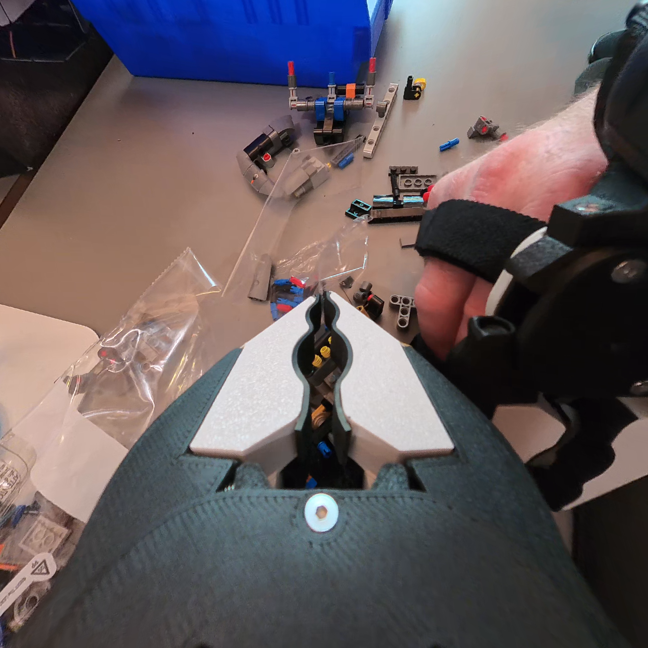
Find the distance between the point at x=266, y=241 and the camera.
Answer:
I'd say 22.9 cm.
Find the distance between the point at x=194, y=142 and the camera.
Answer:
I'd say 27.4 cm.
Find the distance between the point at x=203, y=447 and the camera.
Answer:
I'd say 6.4 cm.
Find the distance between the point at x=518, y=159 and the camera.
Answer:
I'd say 9.6 cm.
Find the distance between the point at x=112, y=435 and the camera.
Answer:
I'd say 15.9 cm.
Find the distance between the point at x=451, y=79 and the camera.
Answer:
I'd say 25.9 cm.
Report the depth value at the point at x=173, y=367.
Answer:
Depth: 19.9 cm.
